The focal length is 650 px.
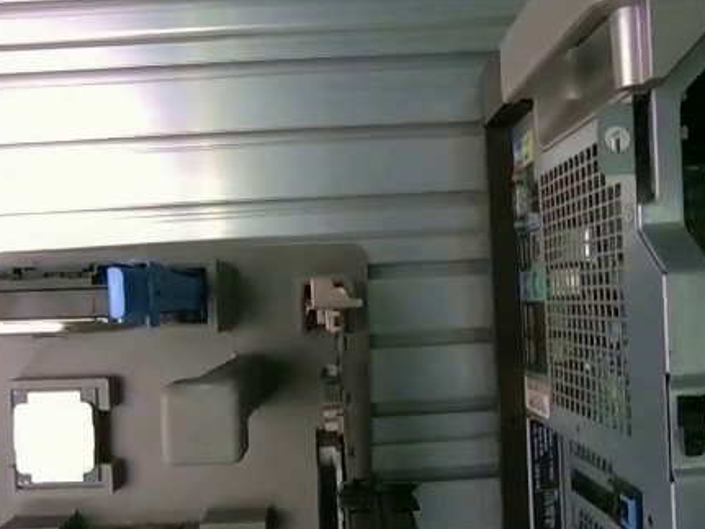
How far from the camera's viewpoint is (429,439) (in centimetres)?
36.7

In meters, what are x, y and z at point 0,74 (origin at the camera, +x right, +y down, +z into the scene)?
(-0.202, -0.109, 0.374)

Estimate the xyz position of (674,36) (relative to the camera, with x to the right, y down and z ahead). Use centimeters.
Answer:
(10.3, -7.3, 21.3)

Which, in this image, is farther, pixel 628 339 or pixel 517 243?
pixel 517 243

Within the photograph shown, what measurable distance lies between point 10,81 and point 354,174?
0.205 metres

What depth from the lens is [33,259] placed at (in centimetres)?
36.3

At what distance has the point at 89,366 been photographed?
1.174ft

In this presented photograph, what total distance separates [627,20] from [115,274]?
186 mm

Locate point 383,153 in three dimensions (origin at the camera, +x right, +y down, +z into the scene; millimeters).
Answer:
(18, -63, 374)

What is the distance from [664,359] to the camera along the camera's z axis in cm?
20.5

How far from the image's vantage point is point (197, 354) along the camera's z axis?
361 millimetres

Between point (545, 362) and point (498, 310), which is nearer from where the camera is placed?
point (545, 362)

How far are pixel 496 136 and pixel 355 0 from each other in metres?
0.112

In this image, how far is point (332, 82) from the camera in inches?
14.80

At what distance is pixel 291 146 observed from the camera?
0.374m

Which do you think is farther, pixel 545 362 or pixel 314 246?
pixel 314 246

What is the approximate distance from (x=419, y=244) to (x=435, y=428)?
106mm

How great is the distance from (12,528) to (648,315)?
327mm

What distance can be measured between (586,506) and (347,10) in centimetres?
30.0

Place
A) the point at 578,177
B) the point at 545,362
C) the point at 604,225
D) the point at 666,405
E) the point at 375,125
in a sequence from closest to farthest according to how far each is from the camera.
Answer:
the point at 666,405 < the point at 604,225 < the point at 578,177 < the point at 545,362 < the point at 375,125

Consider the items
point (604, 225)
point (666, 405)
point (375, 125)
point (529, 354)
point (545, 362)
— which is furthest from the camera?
point (375, 125)

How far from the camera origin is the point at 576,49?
0.833 feet

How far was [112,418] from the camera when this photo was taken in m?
0.356
